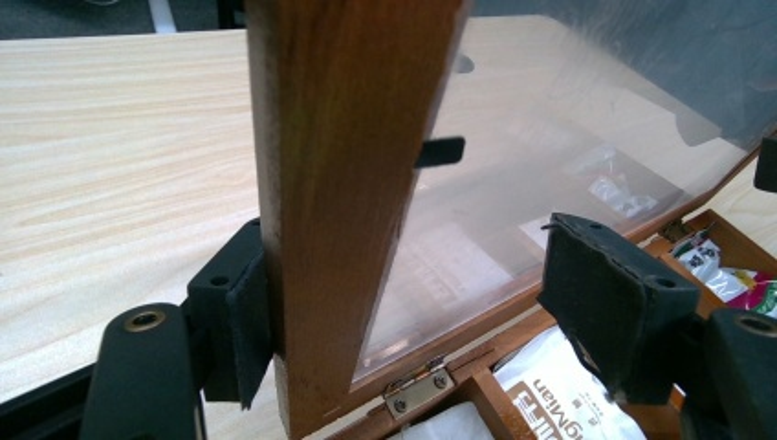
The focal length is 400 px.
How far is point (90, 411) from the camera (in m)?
0.048
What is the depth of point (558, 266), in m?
0.085
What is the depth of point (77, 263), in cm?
18.4
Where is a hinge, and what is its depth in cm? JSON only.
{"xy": [427, 382], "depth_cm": 13.2}
